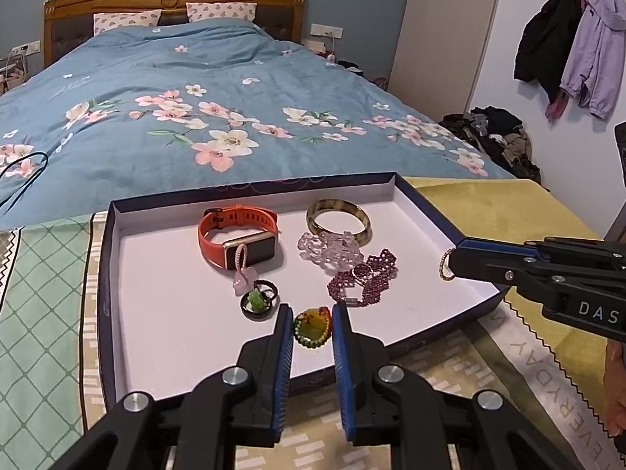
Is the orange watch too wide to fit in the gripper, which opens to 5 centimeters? Yes
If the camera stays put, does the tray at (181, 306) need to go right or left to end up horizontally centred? Right
